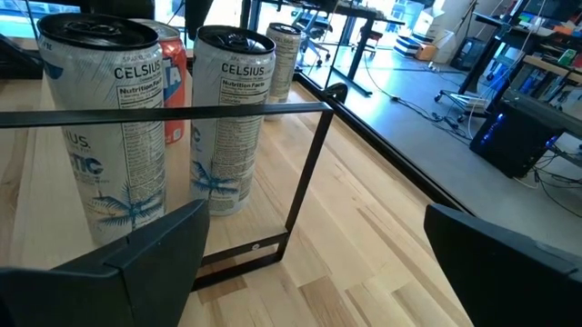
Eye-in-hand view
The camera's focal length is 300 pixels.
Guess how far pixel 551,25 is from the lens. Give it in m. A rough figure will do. 3.0
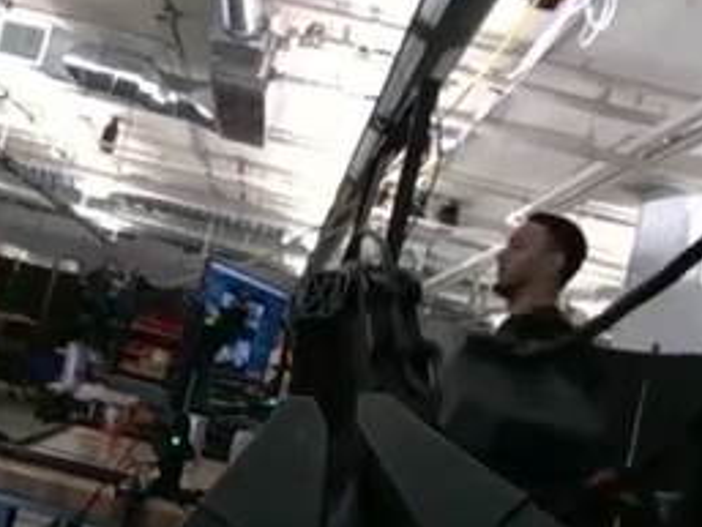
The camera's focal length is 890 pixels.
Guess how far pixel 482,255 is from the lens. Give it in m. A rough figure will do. 5.3
